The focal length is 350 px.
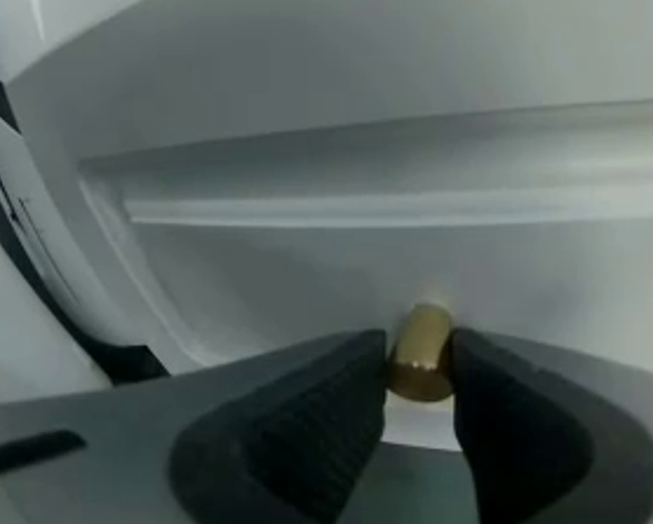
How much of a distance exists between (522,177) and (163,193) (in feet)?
0.430

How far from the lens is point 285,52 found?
0.286 ft

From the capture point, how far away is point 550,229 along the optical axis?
8.6 centimetres

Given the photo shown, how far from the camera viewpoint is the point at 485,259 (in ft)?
0.322

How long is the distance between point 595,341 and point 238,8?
0.152 m

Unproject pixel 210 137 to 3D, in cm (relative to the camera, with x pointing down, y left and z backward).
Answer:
(-3.9, 3.9, -11.2)

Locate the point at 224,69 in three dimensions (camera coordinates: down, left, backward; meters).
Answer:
(-0.056, 0.033, -0.097)

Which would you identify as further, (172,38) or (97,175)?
(97,175)

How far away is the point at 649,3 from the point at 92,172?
209 mm

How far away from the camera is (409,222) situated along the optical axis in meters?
0.102

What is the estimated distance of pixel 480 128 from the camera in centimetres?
8.1

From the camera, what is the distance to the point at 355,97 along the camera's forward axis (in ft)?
0.283

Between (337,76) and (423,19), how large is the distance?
28 millimetres

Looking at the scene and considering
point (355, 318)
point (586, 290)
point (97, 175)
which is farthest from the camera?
point (97, 175)

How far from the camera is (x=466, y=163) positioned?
8.7cm

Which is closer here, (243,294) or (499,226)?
(499,226)

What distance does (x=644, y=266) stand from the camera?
0.081 m

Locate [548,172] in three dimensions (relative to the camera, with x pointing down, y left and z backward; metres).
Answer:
(-0.022, -0.059, -0.080)

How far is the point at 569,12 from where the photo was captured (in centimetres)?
5.1

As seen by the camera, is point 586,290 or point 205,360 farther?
point 205,360

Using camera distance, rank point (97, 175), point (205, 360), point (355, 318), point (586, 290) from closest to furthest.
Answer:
1. point (586, 290)
2. point (355, 318)
3. point (97, 175)
4. point (205, 360)

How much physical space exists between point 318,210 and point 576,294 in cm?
8.6

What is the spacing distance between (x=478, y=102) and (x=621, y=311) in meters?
0.082
